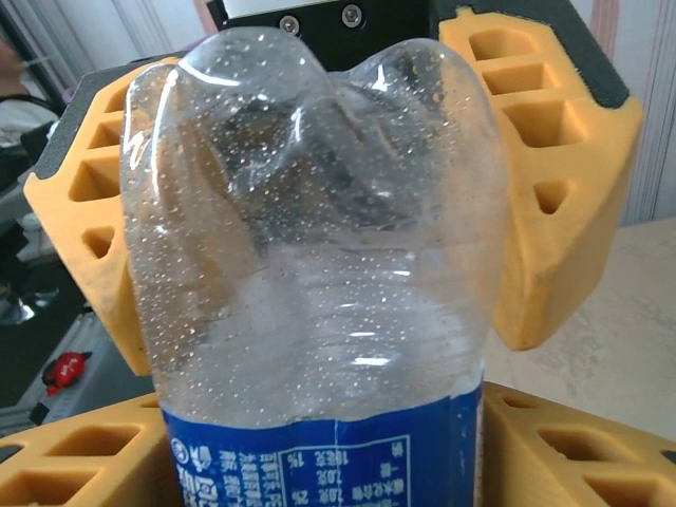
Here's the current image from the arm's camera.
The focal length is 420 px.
<question>Would you say the spot at (418,29) is behind the spot at (78,356), depth-wise, from the camera's view? Format: JSON</question>
<answer>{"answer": false}</answer>
<question>Please tell me the depth of the spot at (396,27) as seen from the camera. Report lengths in inches. Format: JSON</question>
<answer>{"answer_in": 4.2}</answer>
<question>Please estimate how far the spot at (80,136) lies from the spot at (396,27). Report lengths in inches. Format: JSON</question>
<answer>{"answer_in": 3.1}</answer>
<question>how far away is the spot at (78,356) from the spot at (26,341)
Report lengths in inches. Format: JSON</question>
<answer>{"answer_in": 8.9}</answer>
<question>Estimate the distance from the camera to the spot at (544,118). Report lengths in inches. Format: JSON</question>
<answer>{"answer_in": 2.7}</answer>
<question>If you stretched a string from the spot at (544,118) straight to the spot at (418,29), how long would it be? Report lengths in inches. Format: JSON</question>
<answer>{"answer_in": 2.1}</answer>
<question>the depth at the spot at (80,136)? Report lengths in inches. Format: JSON</question>
<answer>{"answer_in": 3.3}</answer>
<question>What's the distance to the spot at (26,341) from the camera position? Report lengths in inches. Format: JSON</question>
<answer>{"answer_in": 34.6}</answer>
